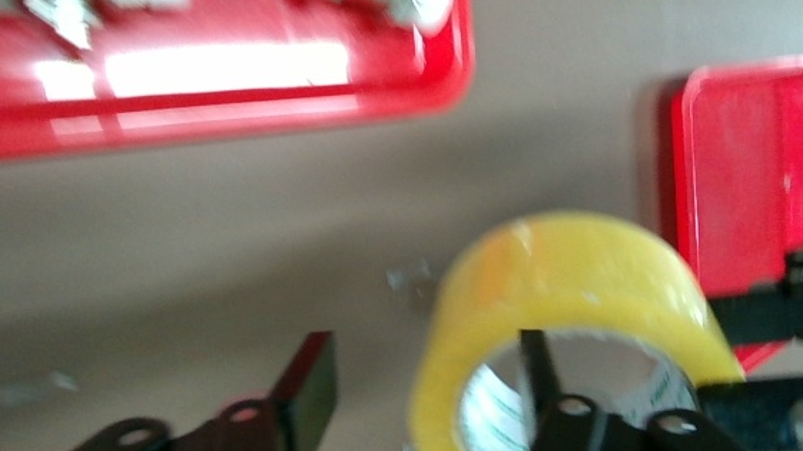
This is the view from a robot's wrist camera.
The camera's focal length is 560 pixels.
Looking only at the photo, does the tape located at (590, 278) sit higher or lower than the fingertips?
Higher.
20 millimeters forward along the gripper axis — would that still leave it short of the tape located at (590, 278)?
Yes.
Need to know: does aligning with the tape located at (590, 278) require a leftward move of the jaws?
No.
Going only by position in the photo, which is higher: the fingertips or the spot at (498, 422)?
The fingertips.
